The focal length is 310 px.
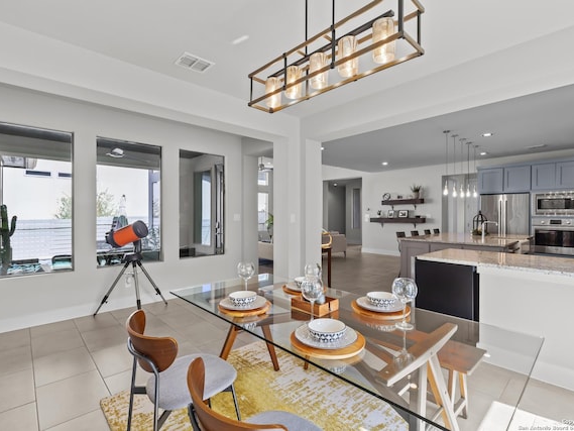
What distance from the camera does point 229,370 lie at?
163 cm

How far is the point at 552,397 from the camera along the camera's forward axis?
223 cm

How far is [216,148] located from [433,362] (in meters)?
4.52

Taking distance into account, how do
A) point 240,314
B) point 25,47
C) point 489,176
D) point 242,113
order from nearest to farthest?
1. point 240,314
2. point 25,47
3. point 242,113
4. point 489,176

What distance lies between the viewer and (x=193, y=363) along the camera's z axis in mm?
1041

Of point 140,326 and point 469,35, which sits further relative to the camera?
point 469,35

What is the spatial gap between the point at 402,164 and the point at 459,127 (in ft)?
11.3

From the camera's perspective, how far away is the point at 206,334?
10.6 ft

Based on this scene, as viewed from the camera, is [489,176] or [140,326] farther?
[489,176]

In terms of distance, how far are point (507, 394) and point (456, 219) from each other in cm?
847

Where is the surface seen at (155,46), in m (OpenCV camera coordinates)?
(-1.11, -1.43, 2.61)

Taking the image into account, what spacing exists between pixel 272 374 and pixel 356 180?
394 inches

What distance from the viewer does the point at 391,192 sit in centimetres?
959

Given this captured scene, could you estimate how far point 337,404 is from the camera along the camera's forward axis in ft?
6.76

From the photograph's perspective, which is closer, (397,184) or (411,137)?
(411,137)

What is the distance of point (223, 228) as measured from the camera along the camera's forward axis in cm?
526

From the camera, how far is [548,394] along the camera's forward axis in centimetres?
227

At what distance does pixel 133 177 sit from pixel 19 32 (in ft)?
7.11

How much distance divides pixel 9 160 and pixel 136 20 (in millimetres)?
2421

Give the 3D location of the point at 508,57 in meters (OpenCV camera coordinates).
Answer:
(1.80, -1.29, 2.57)

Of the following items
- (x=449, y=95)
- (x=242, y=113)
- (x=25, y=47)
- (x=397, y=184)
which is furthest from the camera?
(x=397, y=184)

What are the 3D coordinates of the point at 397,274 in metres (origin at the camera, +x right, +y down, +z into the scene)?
(2.33, 1.23, 6.58)

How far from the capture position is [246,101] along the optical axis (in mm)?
3787
